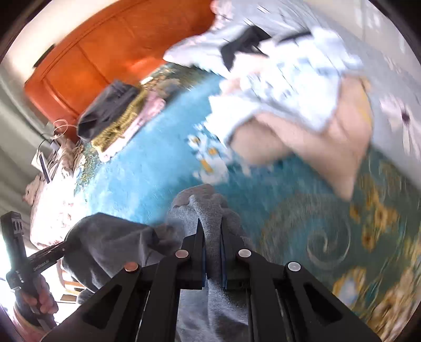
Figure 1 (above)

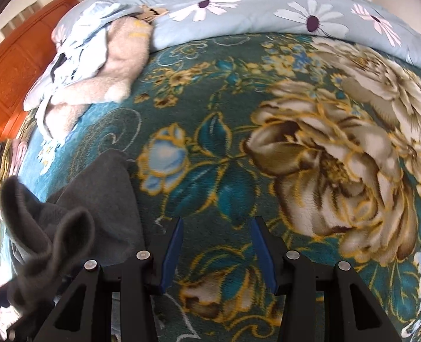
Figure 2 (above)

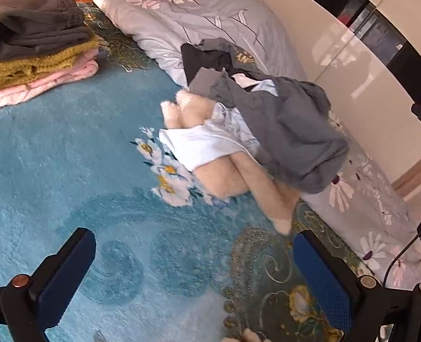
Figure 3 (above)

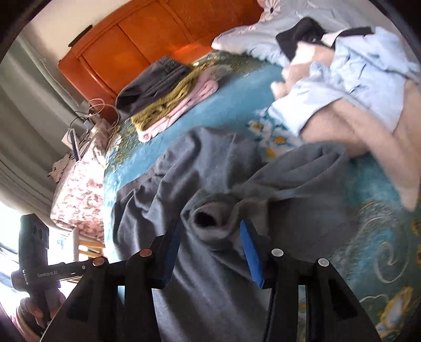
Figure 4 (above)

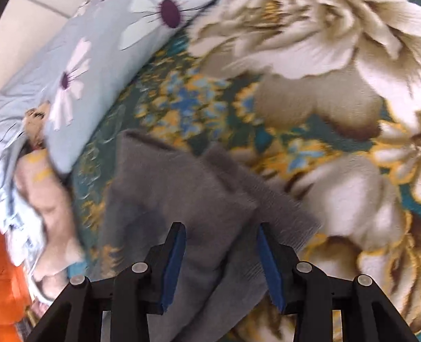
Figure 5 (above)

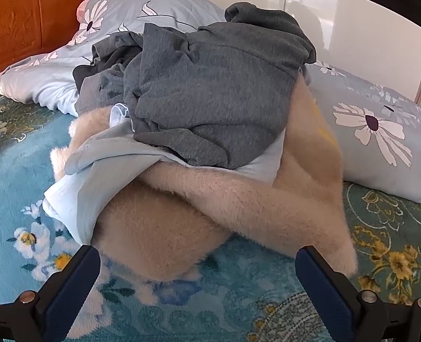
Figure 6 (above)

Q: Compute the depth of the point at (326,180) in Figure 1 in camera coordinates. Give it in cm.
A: It's about 23.8 cm away.
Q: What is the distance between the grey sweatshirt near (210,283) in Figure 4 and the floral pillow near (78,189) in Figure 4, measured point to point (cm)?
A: They're about 75.5 cm apart.
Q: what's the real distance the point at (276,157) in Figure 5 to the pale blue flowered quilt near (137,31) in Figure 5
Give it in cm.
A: Somewhere around 22.5 cm.
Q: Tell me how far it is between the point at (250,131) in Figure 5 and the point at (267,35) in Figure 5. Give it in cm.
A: Close to 9.4 cm.
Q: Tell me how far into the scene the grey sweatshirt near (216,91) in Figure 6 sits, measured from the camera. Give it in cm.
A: Maybe 26.0 cm.
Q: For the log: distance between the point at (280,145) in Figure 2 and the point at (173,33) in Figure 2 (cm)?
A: I'd say 31.8 cm.
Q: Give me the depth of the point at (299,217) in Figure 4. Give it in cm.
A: I'd say 20.0 cm.
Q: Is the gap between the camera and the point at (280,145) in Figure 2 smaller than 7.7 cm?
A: no
